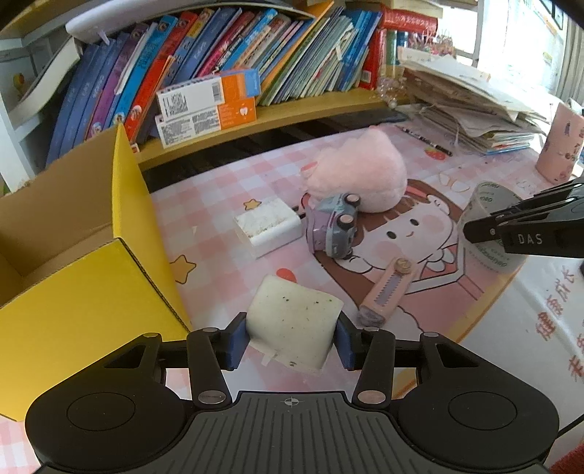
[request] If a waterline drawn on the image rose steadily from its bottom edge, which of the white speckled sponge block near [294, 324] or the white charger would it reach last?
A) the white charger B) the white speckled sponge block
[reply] A
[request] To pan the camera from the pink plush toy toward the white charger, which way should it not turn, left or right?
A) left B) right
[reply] B
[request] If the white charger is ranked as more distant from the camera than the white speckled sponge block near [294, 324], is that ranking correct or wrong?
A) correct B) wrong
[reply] A
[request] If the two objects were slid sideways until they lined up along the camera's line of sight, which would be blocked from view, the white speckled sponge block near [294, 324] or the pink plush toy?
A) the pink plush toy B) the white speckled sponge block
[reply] A
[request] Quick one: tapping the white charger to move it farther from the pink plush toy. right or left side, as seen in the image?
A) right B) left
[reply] A
